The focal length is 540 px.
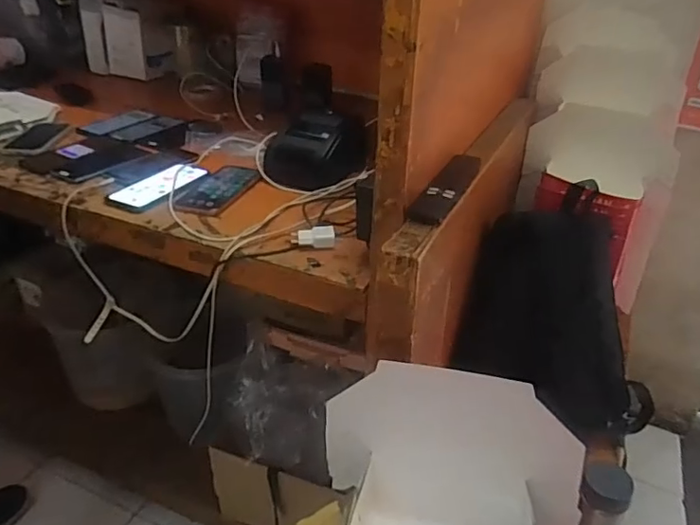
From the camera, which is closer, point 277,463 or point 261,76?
point 277,463

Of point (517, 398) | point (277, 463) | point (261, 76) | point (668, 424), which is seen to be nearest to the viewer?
point (517, 398)

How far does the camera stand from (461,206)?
2.299 feet

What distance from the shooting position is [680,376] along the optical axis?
4.609 ft

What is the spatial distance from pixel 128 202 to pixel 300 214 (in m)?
0.28

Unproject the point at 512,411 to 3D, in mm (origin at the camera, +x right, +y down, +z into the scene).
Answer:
(177, 160, 587)

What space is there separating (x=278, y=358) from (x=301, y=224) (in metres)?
0.47

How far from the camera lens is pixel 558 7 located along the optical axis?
1.16 m

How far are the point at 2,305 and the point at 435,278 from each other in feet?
4.66

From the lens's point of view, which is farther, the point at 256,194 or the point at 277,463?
the point at 277,463

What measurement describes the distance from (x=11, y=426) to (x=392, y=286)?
4.344ft

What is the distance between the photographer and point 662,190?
97.1cm

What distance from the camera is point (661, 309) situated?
4.431 ft

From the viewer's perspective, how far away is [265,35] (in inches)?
52.97

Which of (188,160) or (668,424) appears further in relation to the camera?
(668,424)

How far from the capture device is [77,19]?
4.935ft

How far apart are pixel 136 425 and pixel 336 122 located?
2.628ft

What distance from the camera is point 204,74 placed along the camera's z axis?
1434 mm

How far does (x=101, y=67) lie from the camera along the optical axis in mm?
1512

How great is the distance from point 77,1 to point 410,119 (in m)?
1.31

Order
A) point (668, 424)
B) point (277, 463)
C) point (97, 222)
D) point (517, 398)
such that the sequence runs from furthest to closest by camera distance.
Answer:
point (668, 424), point (277, 463), point (97, 222), point (517, 398)

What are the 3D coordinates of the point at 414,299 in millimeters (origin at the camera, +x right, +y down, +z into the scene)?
(72, 40, 595)

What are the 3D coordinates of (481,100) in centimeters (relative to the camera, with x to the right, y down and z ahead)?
(22.2, -27.1, 87.2)
